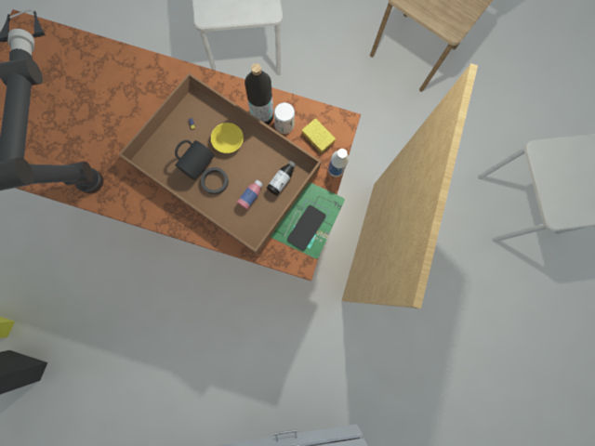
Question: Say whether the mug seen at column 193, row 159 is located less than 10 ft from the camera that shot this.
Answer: Yep.

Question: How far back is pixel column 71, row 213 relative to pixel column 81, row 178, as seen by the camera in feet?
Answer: 2.7 ft.

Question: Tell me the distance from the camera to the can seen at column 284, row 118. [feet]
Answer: 4.3 ft.

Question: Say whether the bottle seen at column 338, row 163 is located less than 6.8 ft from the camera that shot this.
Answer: Yep.

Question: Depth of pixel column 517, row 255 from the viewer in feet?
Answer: 6.9 ft.

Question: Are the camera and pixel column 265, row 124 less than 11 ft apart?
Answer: Yep.

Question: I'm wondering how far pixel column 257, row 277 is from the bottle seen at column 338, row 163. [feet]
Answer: 3.2 ft.

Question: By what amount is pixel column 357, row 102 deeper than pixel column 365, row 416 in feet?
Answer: 1.1 ft.

